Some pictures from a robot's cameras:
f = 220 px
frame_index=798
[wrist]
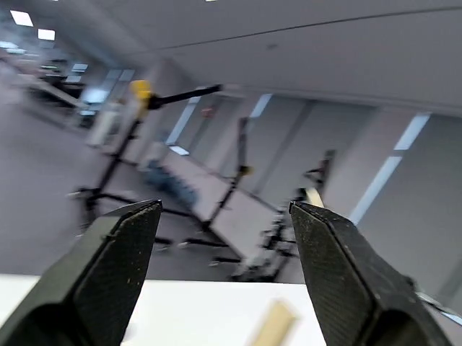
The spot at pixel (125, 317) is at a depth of 0.072 m.
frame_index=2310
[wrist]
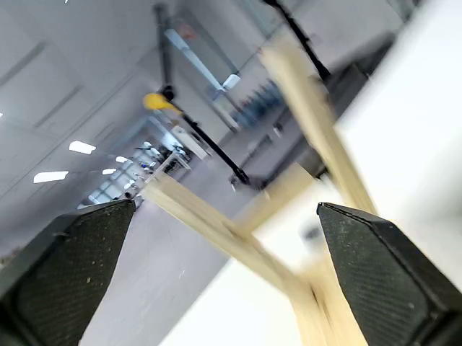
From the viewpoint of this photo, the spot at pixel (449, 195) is 0.231 m away.
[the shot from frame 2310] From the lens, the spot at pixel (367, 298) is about 0.070 m away.
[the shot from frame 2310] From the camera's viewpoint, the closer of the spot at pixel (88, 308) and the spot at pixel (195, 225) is the spot at pixel (88, 308).
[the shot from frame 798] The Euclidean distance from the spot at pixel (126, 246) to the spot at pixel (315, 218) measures 0.062 m.
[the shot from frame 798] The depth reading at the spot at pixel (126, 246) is 0.069 m.
